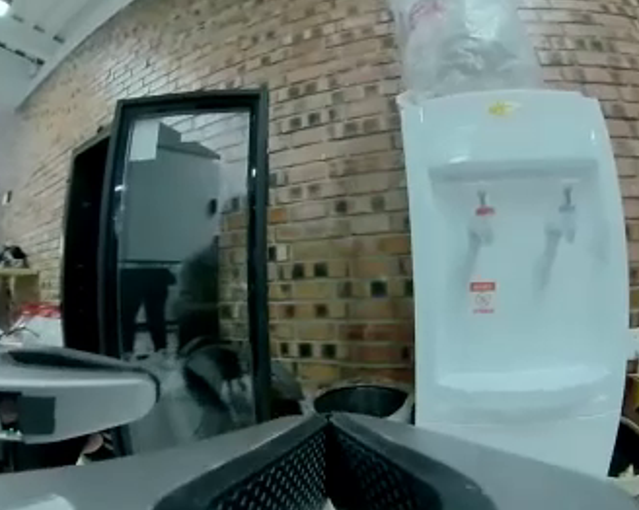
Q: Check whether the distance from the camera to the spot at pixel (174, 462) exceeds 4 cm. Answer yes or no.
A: Yes
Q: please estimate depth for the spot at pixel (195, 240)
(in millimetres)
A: 630 mm
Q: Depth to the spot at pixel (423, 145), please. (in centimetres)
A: 37 cm
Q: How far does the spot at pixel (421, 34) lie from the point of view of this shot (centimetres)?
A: 44 cm
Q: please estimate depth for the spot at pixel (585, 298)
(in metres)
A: 0.31 m
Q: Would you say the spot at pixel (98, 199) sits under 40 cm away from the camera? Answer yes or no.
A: No
